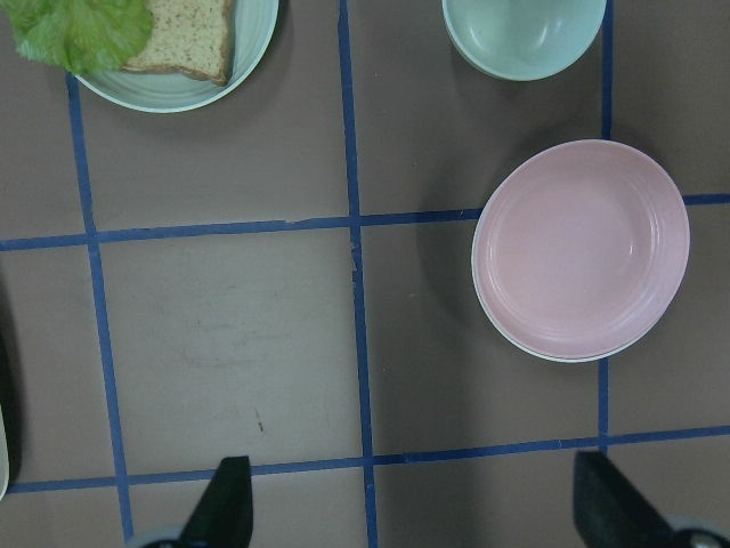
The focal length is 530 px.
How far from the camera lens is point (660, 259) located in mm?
505

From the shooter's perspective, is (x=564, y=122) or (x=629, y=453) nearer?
(x=564, y=122)

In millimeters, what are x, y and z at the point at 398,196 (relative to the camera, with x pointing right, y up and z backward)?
(29, 75, -499)

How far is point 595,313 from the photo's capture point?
1.699 feet

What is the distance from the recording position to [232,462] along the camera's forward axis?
143mm

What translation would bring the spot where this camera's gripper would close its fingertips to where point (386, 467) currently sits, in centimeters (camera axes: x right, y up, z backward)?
(0.6, -13.6, -37.6)

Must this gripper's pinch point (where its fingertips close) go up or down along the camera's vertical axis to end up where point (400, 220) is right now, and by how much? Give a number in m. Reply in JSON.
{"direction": "up", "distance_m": 0.110}

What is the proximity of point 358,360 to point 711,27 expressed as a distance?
18.07 inches

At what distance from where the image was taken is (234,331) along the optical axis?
0.507 meters

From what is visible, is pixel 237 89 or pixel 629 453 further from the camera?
pixel 629 453

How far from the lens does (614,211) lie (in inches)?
19.91

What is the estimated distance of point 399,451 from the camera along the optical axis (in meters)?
0.535

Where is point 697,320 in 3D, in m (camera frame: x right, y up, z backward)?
(0.333, -0.045, -0.533)

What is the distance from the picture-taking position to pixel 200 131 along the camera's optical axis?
1.579 ft

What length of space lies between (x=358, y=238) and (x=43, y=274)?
0.295 meters

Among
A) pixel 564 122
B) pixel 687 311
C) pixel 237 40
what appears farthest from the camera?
pixel 687 311

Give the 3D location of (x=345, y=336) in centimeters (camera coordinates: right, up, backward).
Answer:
(-2.2, -5.8, -51.5)

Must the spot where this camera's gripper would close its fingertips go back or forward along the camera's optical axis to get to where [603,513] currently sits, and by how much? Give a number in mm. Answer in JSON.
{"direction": "back", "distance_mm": 33}

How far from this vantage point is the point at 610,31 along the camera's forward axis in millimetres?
490

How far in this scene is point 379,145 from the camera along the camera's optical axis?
49.2cm

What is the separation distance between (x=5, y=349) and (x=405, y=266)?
0.387 meters

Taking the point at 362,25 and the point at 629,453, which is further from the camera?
the point at 629,453

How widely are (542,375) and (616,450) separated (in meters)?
0.117

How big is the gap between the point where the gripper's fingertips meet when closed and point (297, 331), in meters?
0.360

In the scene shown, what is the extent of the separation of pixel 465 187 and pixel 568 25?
161 mm

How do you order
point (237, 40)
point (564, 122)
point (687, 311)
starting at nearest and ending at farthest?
point (237, 40), point (564, 122), point (687, 311)

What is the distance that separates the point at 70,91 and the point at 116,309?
0.657ft
